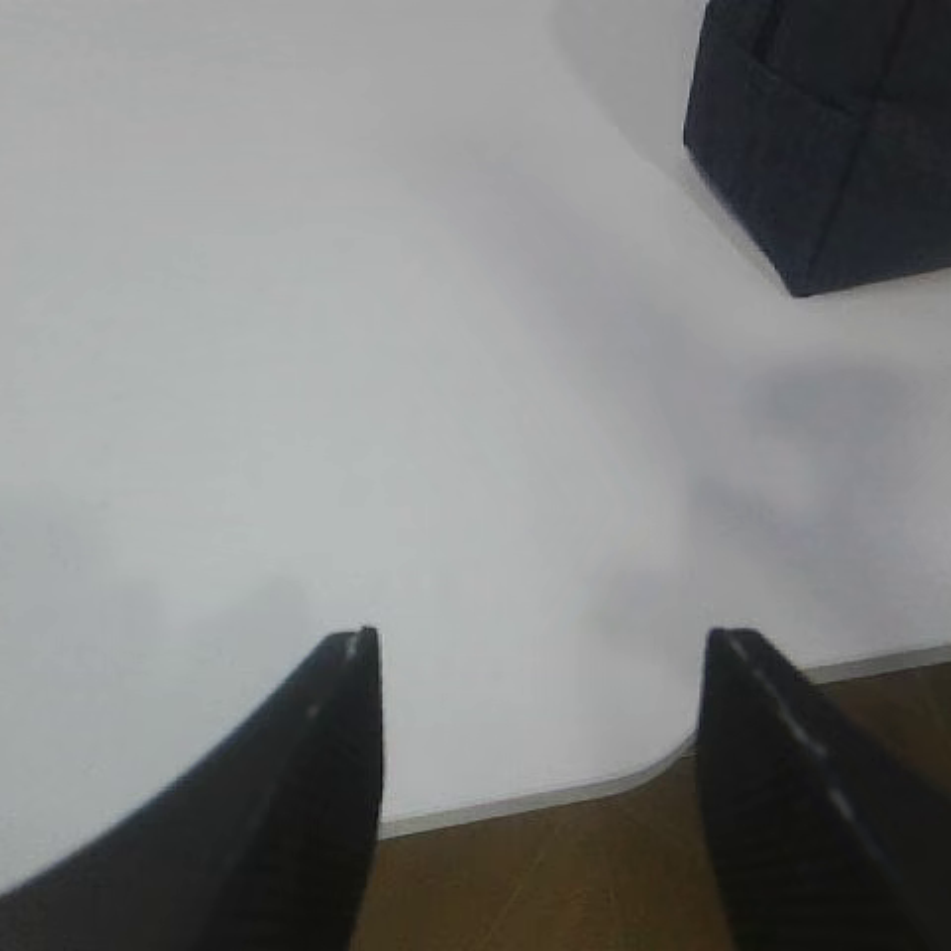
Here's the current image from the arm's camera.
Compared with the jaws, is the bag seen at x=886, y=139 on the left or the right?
right
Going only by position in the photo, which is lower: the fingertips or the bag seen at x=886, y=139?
the fingertips
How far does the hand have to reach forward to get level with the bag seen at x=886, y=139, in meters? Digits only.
0.320
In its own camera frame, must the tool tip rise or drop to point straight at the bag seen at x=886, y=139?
up
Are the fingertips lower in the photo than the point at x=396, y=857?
no
